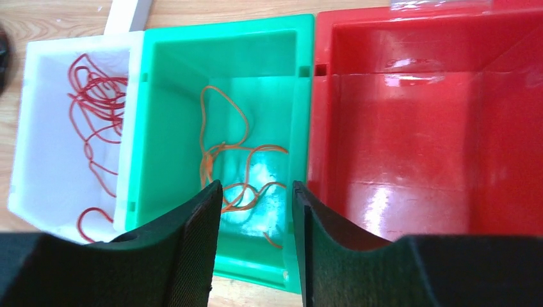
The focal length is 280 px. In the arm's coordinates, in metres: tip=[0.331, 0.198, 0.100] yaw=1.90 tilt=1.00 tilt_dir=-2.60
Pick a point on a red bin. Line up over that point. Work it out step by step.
Red bin: pixel (426, 139)
Going straight down, the gripper lands at: (294, 184)
Offset right in the image ≈ 0.101 m
Offset up in the image ≈ 0.035 m
Image right, in the arm's axes = (cos(yaw), sin(yaw)) = (cos(1.90), sin(1.90)) = (-0.323, 0.946)
Image up, in the arm's axes = (-sin(yaw), cos(yaw)) = (-0.946, -0.323)
Move = offset right · image right + offset up · image up = 0.101 · (-0.323, 0.946) + 0.035 · (-0.946, -0.323) = (-0.066, 0.084) m
Target = tip + move = (0.331, 0.198) + (-0.066, 0.084) = (0.265, 0.282) m
Distance to move = √((-0.066)² + 0.084²) = 0.107 m
Already lined up (within 0.02 m)? 0.107 ≥ 0.02, so no
